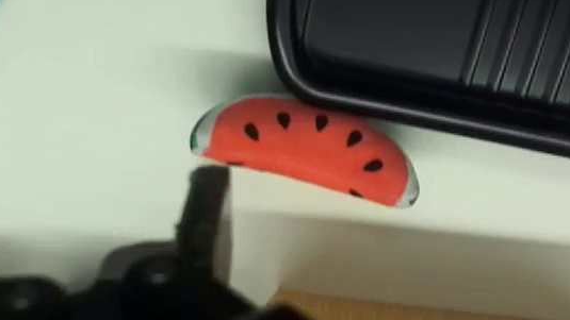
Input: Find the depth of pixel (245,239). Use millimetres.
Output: 545 mm.
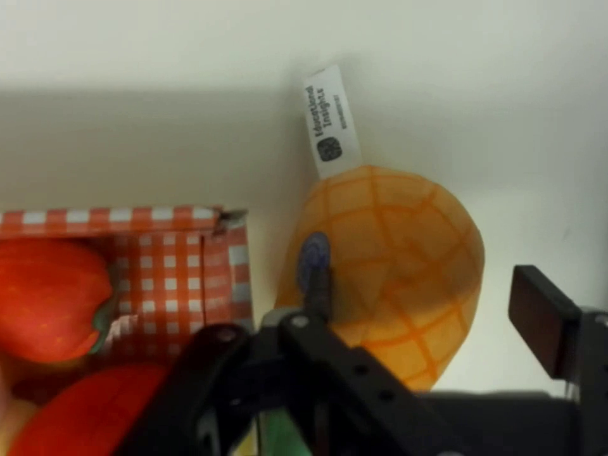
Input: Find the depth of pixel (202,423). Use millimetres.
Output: 90 mm.
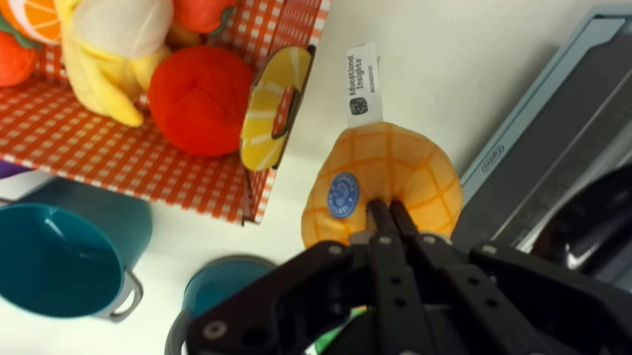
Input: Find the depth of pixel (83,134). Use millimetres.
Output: 273 mm.
